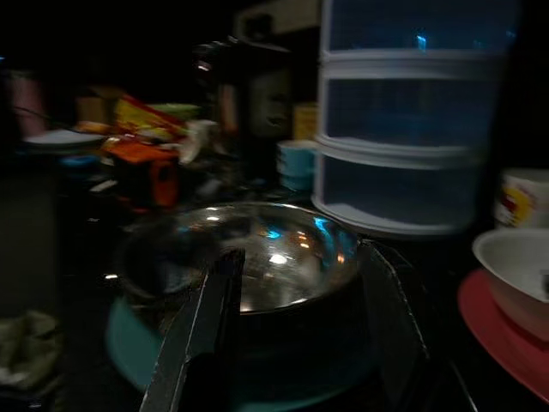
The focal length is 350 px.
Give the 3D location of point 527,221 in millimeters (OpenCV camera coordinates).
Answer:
(299, 26, 408)

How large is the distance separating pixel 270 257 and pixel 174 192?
30.8cm

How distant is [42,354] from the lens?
0.896 m

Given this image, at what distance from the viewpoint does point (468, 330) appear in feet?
0.903

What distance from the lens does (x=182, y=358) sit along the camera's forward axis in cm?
6.6

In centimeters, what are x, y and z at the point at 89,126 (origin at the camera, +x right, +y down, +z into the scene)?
(-61.4, -24.5, 116.1)

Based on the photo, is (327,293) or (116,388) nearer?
(327,293)

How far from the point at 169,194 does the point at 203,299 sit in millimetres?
476

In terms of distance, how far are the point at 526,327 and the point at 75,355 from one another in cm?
32.7

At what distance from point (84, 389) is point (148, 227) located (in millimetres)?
114

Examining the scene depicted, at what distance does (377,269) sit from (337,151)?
38.9 cm

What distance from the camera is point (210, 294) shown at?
0.080m

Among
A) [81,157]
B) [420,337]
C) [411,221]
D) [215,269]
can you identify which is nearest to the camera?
[420,337]

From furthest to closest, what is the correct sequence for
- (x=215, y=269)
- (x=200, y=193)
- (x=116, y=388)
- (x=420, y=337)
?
(x=200, y=193)
(x=116, y=388)
(x=215, y=269)
(x=420, y=337)

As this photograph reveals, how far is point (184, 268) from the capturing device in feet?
0.866

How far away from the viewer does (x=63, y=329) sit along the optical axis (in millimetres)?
279

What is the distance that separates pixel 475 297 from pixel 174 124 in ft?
2.945

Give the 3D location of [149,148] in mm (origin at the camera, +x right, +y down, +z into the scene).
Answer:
(-198, -82, 556)

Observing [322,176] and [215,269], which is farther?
[322,176]

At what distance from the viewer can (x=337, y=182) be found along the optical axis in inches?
20.37

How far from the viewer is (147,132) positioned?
96.1 centimetres

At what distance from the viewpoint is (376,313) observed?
9.1 cm
